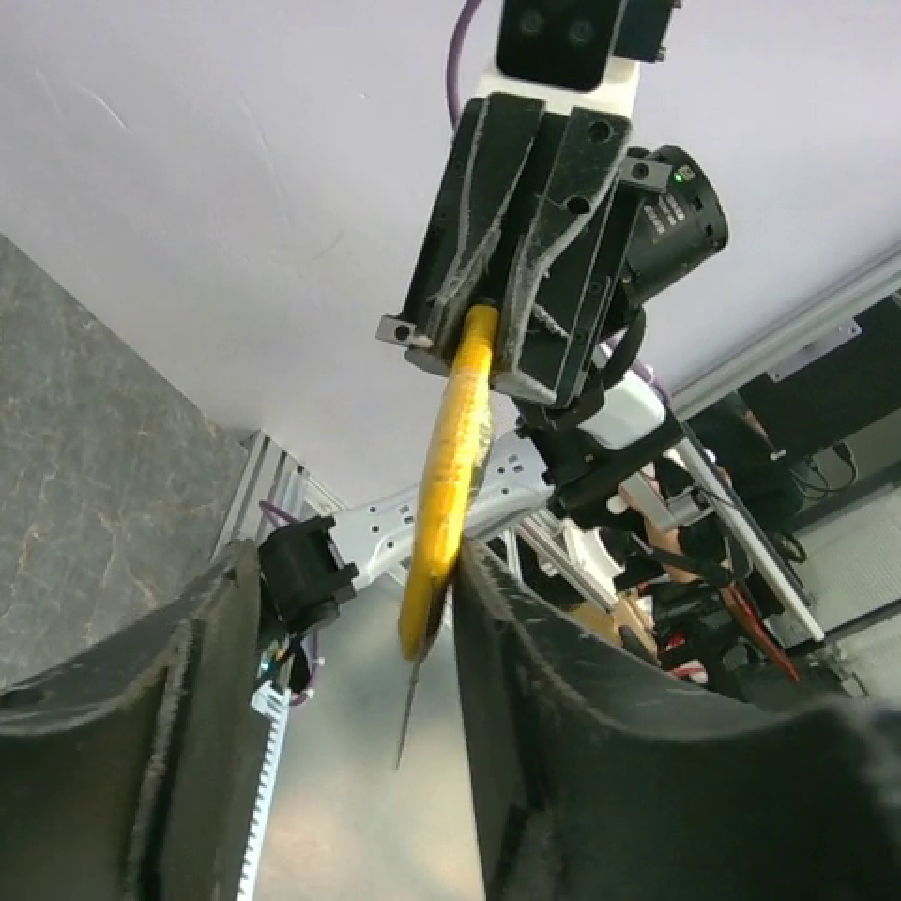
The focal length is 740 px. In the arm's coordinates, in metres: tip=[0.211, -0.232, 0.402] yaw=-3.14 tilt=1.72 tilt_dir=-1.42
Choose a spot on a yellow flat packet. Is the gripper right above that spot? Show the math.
Yellow flat packet: at (443, 472)
Spot straight below the gripper: (351, 548)
Gap right in the image ≈ 0.004 m
Gap up in the image ≈ 0.007 m
Image right, in the arm's axes = (cos(yaw), sin(yaw)) = (cos(-3.14), sin(-3.14)) = (-1.000, -0.002)
Image up, in the arm's axes = (-sin(yaw), cos(yaw)) = (0.002, -1.000)
Move = gap right · image right + gap up · image up = 0.004 · (-1.000, -0.002) + 0.007 · (0.002, -1.000) = (-0.004, -0.007) m
New position = tip + move = (0.211, -0.232) + (-0.004, -0.007) = (0.207, -0.239) m
Length of the move = √((-0.004)² + (-0.007)²) = 0.008 m
Lined up (within 0.02 m)? 0.008 < 0.02, so yes
